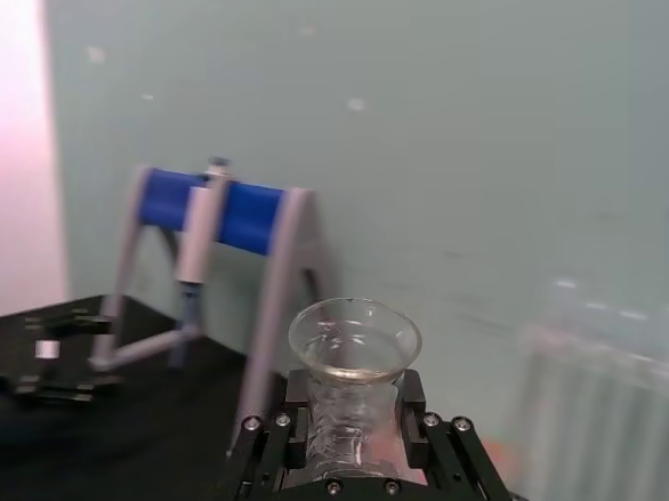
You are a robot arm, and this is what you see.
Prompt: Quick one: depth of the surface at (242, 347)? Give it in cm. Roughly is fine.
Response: about 67 centimetres

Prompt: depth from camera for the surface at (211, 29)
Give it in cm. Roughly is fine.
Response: about 61 centimetres

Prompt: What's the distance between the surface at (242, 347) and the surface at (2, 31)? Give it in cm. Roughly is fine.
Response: about 81 centimetres

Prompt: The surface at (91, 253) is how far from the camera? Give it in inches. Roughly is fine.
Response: about 38 inches

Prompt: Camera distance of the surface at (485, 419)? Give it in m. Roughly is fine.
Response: about 0.44 metres

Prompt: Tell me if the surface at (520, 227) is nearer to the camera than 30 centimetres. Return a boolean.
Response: false

